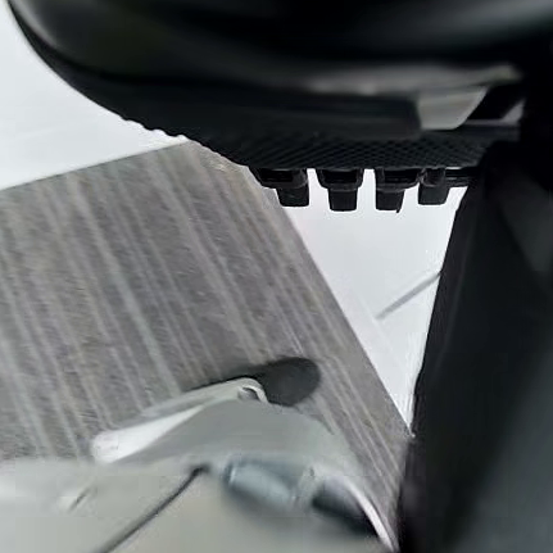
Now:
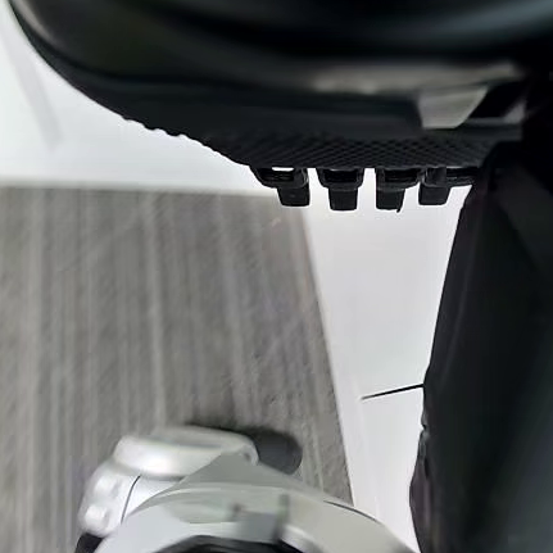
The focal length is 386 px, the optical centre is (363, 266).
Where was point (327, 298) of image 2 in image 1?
[307, 232]
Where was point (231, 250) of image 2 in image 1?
[186, 216]
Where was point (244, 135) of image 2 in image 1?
on the gripper
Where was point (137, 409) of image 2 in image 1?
[155, 407]
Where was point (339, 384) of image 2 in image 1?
[350, 313]
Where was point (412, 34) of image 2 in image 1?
on the gripper
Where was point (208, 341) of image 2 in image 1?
[200, 317]
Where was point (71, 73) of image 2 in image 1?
on the gripper
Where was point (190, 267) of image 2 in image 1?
[148, 248]
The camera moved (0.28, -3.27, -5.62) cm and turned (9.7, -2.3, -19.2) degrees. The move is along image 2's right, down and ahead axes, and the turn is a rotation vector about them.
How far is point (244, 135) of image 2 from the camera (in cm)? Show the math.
In image 1: it moves with the camera, so can't triangulate
Depth by eye ~ 6.3 cm
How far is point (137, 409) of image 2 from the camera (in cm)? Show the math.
In image 1: (155, 407)
Lens distortion: small
Corrected for the turn = (155, 407) rotated by (-9.7, 2.3, 19.2) degrees = (115, 401)
Parallax in x = 115 - 137 = -22 px
Pixels from centre = 115 - 363 = -248 px
Depth = (focal length * move right - pixels from centre * move ahead) / parallax = (386 * 0.28 - (-248) * (-5.62)) / (-22) = (108.08 - 1393.76) / (-22) = -1285.68 / (-22) = 58.4 cm
